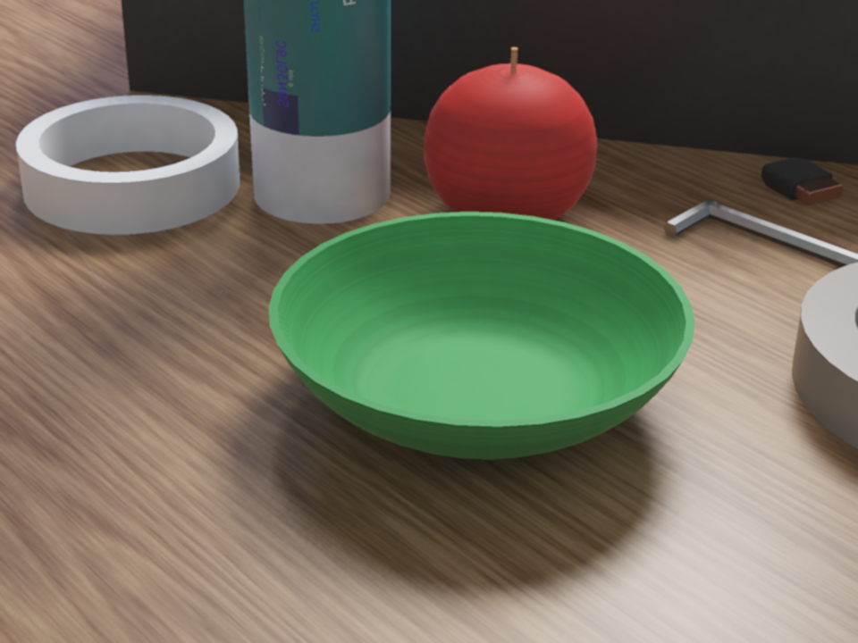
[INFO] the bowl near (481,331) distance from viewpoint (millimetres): 539
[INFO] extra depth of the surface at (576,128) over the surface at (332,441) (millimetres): 102
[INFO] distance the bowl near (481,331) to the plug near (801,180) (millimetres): 190
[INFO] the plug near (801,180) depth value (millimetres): 644
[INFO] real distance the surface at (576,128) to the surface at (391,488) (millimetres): 192
